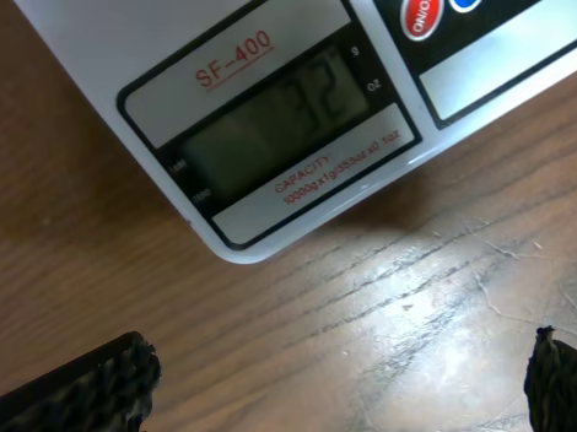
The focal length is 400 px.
(1) Should the hand be moved left or right to match up with the scale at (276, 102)?
Options: right | left
Solution: left
(2) Am I supposed to move up or down in my camera frame to point at the display at (260, 139)?
Options: down | up
Solution: up
(3) Going 2.3 centimeters along the direction the fingers point: short of the scale still?
Options: Yes | No
Solution: Yes
(4) Gripper needs to go left or right to reach the display at (260, 139)?
Options: right | left
Solution: left
(5) Tool frame: the scale's up/down offset from the tool axis?
Options: down: 5.3 centimeters | up: 5.3 centimeters
Solution: up: 5.3 centimeters
